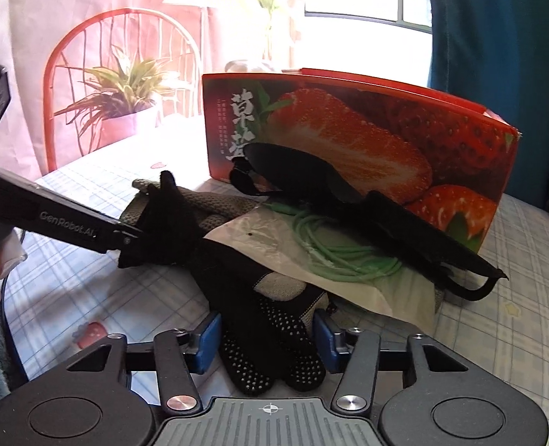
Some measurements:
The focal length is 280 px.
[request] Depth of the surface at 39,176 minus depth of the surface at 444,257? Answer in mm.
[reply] ~255 mm
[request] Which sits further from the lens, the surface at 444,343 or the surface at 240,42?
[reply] the surface at 240,42
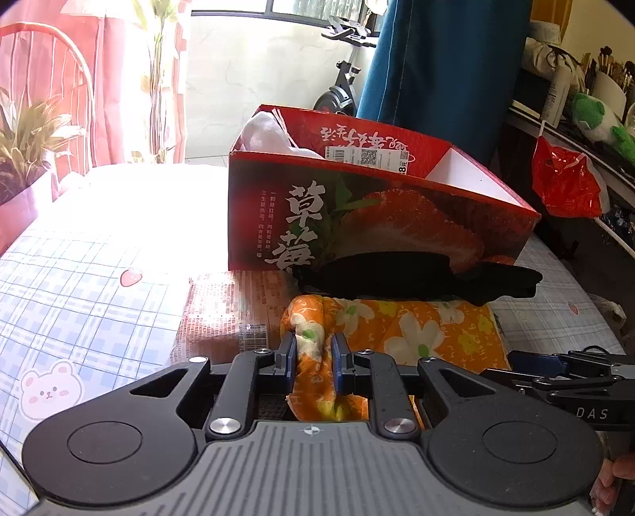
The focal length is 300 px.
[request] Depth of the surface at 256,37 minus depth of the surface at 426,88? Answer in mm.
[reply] ~1011 mm
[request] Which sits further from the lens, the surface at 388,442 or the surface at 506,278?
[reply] the surface at 506,278
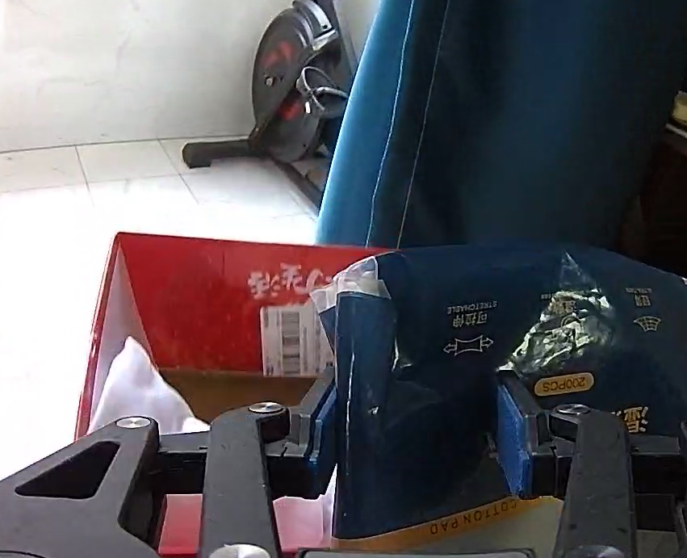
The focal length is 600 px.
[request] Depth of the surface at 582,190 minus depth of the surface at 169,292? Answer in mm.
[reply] ~130 mm
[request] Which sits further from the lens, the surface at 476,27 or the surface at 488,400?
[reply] the surface at 476,27
